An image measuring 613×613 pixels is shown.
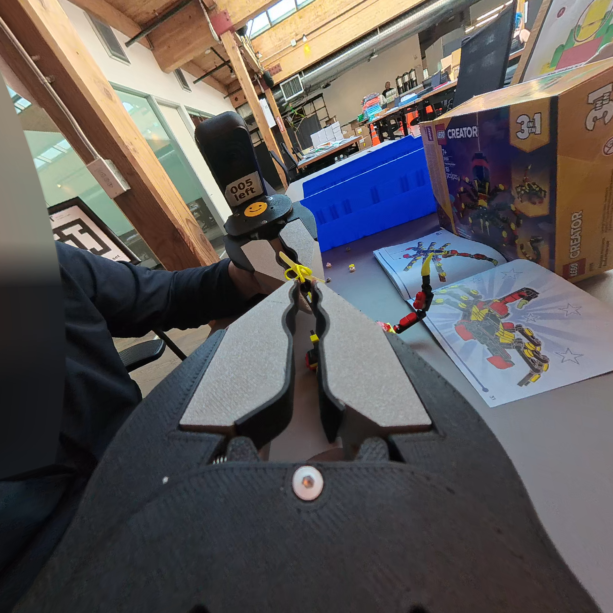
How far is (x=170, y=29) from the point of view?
13.106 ft

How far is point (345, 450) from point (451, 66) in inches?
259.57

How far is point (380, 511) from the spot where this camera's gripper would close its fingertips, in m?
0.12

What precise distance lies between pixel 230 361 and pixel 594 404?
0.20 m

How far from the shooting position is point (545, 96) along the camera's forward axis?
0.500ft

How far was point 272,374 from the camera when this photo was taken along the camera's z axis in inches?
3.07

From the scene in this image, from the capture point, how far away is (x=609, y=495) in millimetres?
114

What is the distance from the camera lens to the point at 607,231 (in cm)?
18.6

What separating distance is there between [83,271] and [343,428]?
0.45 meters

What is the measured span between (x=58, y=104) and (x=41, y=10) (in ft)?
0.79

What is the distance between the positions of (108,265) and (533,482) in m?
0.52

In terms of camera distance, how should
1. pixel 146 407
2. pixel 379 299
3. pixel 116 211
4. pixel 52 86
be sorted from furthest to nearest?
1. pixel 116 211
2. pixel 52 86
3. pixel 379 299
4. pixel 146 407

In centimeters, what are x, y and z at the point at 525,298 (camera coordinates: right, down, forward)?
(17.4, -0.7, 20.4)

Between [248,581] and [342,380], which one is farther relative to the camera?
[342,380]

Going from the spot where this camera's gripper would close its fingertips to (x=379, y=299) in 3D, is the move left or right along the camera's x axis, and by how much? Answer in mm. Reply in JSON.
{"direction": "right", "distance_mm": 85}

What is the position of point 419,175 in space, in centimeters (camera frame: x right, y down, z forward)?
(17.2, -20.0, 39.1)

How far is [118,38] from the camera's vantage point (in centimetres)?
344.1

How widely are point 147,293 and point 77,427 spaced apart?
0.20 meters

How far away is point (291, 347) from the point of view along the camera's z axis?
0.295ft

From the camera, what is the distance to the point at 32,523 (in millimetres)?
252

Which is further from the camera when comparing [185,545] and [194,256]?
[194,256]

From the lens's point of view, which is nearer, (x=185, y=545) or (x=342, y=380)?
(x=185, y=545)

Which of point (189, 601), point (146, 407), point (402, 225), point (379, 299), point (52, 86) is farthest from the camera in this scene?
point (52, 86)

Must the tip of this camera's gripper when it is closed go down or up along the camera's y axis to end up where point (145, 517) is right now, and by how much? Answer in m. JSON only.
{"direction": "down", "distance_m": 0.051}

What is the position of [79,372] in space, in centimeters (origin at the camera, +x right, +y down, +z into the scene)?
(-28.5, 8.2, 32.3)

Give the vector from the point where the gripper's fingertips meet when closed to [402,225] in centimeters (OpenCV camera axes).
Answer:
(16.5, -12.4, 28.7)

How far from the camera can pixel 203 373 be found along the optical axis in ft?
0.26
